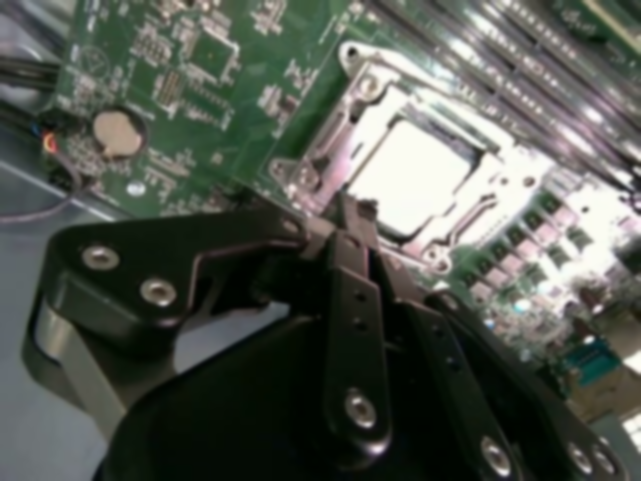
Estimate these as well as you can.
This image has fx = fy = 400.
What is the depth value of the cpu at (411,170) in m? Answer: Approx. 0.165 meters.
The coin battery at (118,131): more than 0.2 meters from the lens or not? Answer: Nope.
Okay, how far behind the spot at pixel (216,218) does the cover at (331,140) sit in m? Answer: Approx. 0.064 meters.
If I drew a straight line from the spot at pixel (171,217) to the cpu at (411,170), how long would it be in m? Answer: Approx. 0.107 meters.
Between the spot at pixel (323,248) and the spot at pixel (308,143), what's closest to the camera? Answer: The spot at pixel (323,248).
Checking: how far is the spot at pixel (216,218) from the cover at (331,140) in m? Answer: Approx. 0.079 meters.
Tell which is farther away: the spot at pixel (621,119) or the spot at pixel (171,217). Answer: The spot at pixel (621,119).
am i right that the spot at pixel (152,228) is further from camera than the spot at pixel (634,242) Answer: Nope.
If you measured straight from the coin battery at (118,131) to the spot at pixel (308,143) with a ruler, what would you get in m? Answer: Approx. 0.081 meters.
